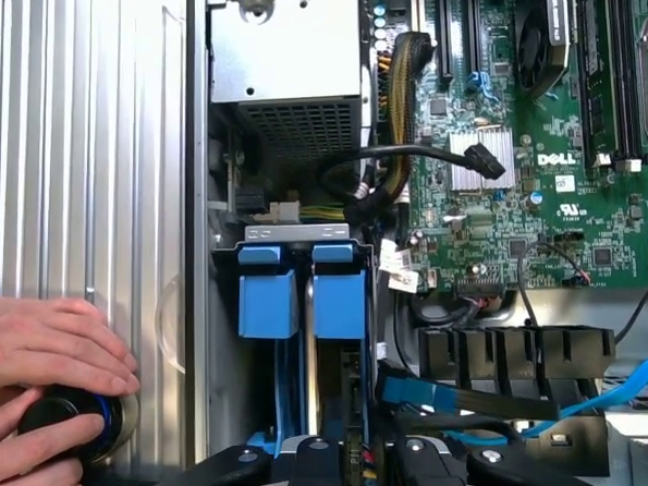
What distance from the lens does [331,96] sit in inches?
7.03

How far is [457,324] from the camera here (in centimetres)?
29.5

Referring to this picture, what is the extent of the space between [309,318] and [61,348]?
0.22 metres

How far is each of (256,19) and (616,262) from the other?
291 millimetres

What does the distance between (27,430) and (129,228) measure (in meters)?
0.17

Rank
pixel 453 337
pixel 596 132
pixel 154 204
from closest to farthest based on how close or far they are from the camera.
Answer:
pixel 453 337, pixel 596 132, pixel 154 204

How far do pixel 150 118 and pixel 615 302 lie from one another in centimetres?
40.3

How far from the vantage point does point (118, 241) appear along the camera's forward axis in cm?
36.4

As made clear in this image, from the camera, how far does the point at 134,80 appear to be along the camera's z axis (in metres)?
0.38

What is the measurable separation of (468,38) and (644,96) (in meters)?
0.13

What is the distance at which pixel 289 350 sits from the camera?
0.20 meters

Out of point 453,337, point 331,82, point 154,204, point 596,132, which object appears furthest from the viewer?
point 154,204

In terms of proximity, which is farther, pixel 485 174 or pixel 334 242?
pixel 485 174

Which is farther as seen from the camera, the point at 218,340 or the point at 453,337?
the point at 453,337

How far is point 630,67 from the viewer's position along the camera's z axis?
308mm

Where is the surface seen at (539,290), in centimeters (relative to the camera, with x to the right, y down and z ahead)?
(16.4, 3.6, 32.3)

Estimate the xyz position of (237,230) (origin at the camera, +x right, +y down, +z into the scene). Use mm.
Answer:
(-42, -6, 212)

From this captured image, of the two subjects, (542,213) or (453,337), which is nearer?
(453,337)

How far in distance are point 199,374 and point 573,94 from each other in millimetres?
321

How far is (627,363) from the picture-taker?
31.1 cm

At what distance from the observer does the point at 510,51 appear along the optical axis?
0.32m

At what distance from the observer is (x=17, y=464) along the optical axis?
261 millimetres

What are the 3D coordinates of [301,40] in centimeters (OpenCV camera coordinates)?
(-1.0, -8.5, 18.1)
